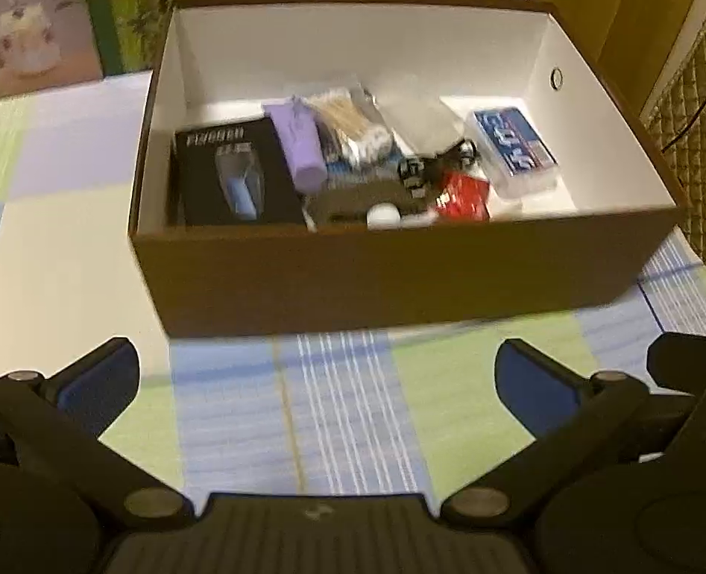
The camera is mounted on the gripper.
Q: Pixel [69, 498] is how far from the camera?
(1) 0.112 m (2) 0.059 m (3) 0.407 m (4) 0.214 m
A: 2
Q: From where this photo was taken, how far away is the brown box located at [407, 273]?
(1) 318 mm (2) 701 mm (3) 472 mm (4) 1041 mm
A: 1
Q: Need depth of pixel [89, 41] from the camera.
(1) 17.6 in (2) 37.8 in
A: 1
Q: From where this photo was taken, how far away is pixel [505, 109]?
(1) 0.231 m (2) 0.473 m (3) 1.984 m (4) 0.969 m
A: 2
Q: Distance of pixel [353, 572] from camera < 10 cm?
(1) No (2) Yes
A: 2
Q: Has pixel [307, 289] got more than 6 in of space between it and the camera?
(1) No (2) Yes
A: 2
